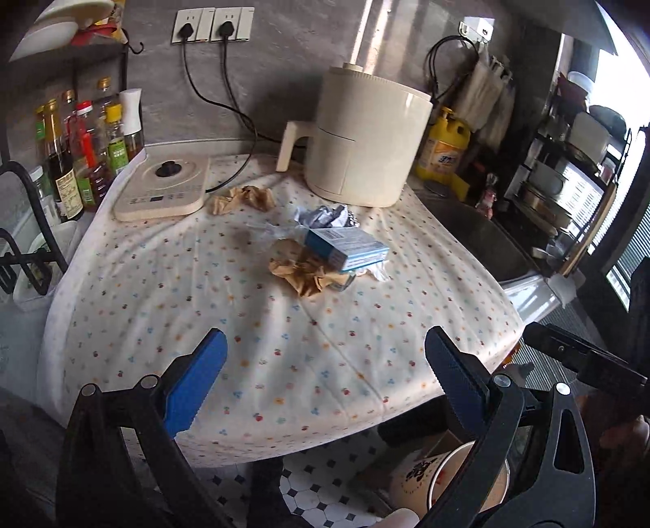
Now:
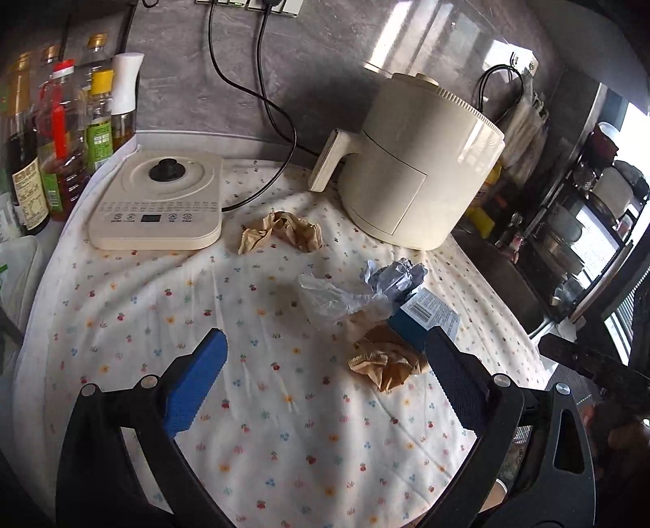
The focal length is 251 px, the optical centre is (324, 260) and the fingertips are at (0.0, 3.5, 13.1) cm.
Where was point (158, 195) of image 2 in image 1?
[162, 185]
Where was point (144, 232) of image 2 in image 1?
[151, 207]
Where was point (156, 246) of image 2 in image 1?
[160, 215]
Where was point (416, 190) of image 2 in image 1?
[348, 155]
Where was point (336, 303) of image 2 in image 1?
[268, 233]
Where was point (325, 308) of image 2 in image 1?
[260, 237]
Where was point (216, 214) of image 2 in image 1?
[200, 191]
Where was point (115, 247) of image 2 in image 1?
[132, 218]
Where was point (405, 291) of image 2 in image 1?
[326, 224]
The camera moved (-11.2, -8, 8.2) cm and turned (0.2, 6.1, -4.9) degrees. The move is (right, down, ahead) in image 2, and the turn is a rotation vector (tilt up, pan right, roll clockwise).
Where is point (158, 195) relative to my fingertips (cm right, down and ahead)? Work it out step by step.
Same point in image 1: (162, 185)
Lens distortion: too large to triangulate
Depth ≈ 25.6 cm
Right of the camera ≈ -20.9 cm
Down from the camera ≈ -8.1 cm
Offset = (right, down, depth) − fingertips = (-20.9, -8.1, 25.6) − (0.0, 3.5, 13.1) = (-20.9, -11.6, 12.5) cm
Between the fingers? no
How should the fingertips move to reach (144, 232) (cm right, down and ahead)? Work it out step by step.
Same point in image 1: (151, 207)
Lens distortion: too large to triangulate
Depth ≈ 21.2 cm
Right of the camera ≈ -19.0 cm
Down from the camera ≈ -3.0 cm
Offset = (right, down, depth) − fingertips = (-19.0, -3.0, 21.2) − (0.0, 3.5, 13.1) = (-19.0, -6.5, 8.1) cm
Between the fingers? no
